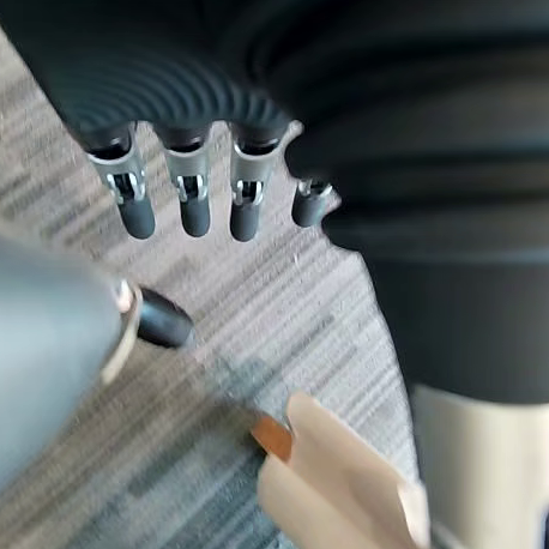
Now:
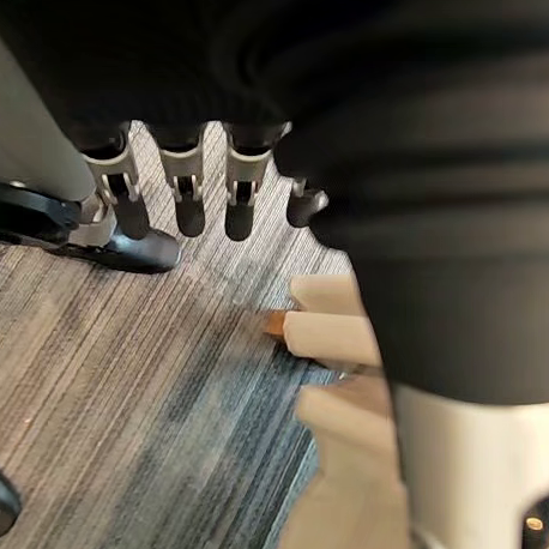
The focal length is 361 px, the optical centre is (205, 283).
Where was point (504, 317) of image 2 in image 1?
on the gripper
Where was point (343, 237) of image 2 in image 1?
on the gripper
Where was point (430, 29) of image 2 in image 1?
on the gripper
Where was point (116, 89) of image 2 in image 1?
on the gripper
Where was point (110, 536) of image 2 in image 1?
out of view
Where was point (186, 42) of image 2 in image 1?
on the gripper
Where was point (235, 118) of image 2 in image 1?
on the gripper
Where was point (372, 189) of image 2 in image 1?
on the gripper
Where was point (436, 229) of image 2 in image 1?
on the gripper
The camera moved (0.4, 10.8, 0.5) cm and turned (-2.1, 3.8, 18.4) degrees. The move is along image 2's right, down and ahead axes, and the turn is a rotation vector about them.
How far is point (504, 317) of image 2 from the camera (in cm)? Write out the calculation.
Match in image 1: it moves with the camera, so can't triangulate
Depth ≈ 5.4 cm
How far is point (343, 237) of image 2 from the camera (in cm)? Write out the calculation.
Match in image 1: it moves with the camera, so can't triangulate
Depth ≈ 6.5 cm
